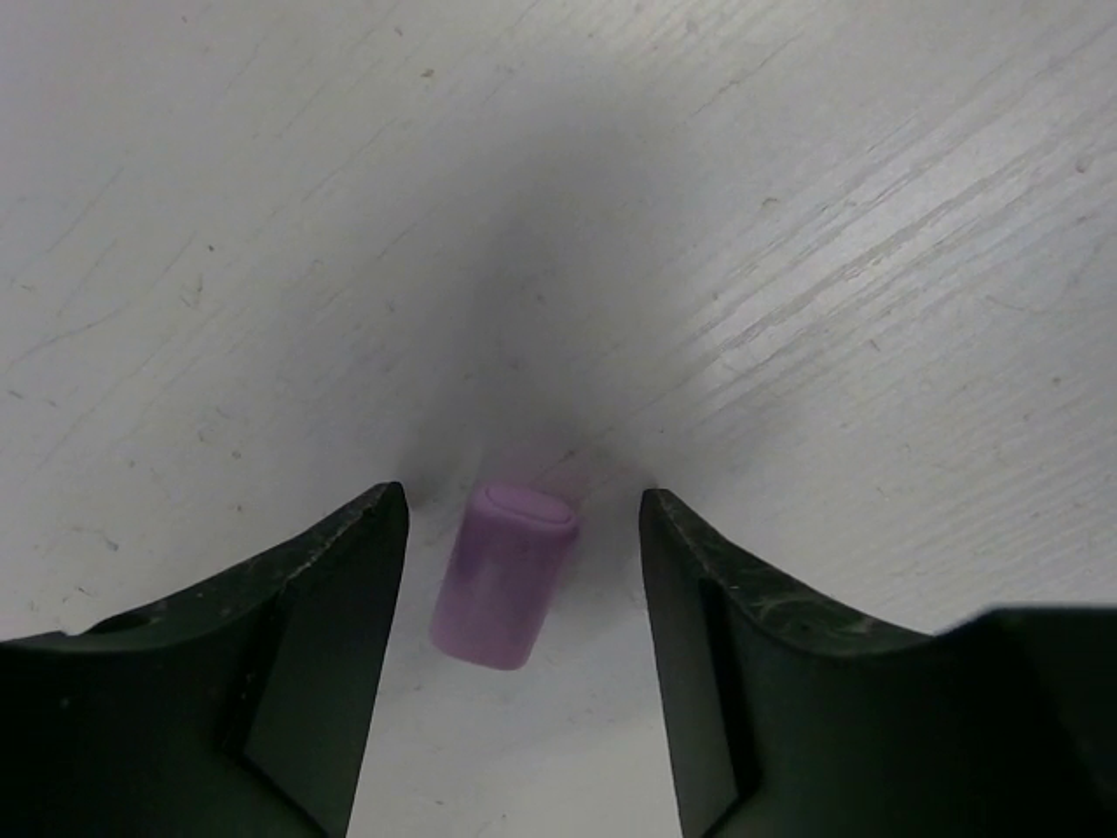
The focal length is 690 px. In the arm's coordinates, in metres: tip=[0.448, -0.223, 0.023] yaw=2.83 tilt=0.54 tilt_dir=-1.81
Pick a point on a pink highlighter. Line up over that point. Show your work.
Pink highlighter: pixel (517, 533)
Where the gripper would land: (520, 502)
Offset right in the picture ≈ 0.001 m
Offset up in the picture ≈ 0.000 m
Picture right, in the arm's axes = (cos(yaw), sin(yaw)) = (cos(2.83), sin(2.83)) = (-0.952, 0.307)
Picture up, in the arm's axes = (-sin(yaw), cos(yaw)) = (-0.307, -0.952)
Move = offset right × picture right + offset up × picture up = 0.001 × (-0.952, 0.307) + 0.000 × (-0.307, -0.952) = (-0.001, 0.000) m
Target = tip + move = (0.448, -0.223) + (-0.001, 0.000) = (0.447, -0.223) m
Distance to move = √((-0.001)² + 0.000²) = 0.001 m
Already lined up (within 0.02 m)? 0.001 < 0.02, so yes
